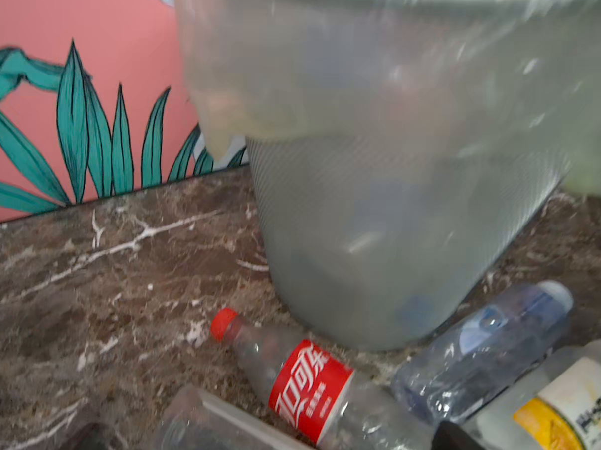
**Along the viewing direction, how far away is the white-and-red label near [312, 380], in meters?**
0.251

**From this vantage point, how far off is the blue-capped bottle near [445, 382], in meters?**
0.254

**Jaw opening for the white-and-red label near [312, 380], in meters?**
0.045

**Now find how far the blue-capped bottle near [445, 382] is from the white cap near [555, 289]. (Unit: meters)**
0.147

